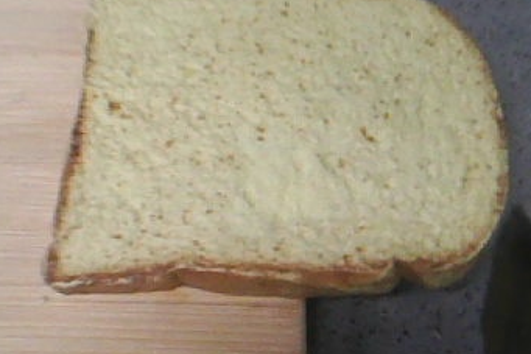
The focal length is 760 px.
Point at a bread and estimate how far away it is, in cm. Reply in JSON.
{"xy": [281, 138], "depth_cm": 25.3}
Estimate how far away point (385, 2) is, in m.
0.275
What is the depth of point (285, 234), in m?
0.236
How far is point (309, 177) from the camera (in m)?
0.245
